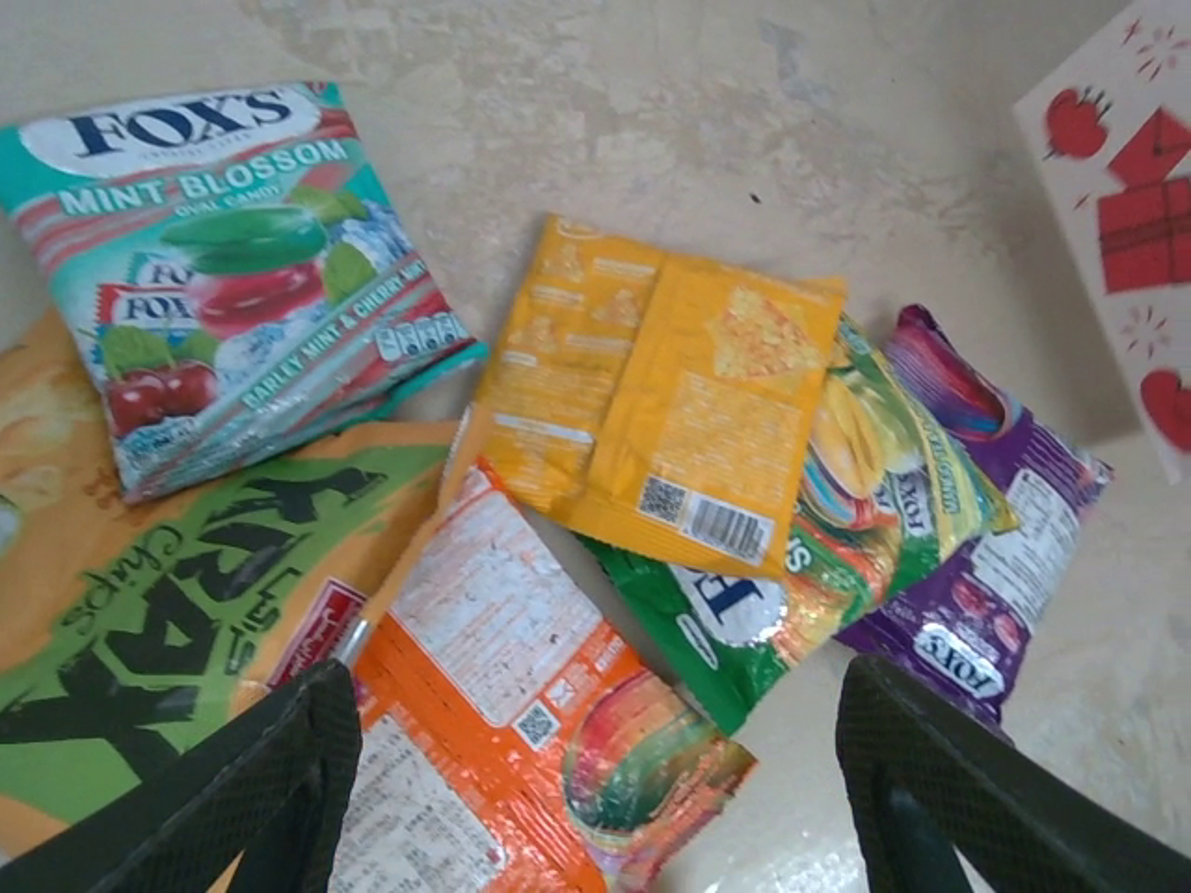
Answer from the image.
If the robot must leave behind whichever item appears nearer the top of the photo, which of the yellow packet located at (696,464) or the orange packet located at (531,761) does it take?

The orange packet.

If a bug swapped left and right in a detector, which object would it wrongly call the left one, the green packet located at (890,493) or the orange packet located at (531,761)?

The green packet.

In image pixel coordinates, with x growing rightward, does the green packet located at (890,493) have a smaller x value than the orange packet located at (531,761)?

No.

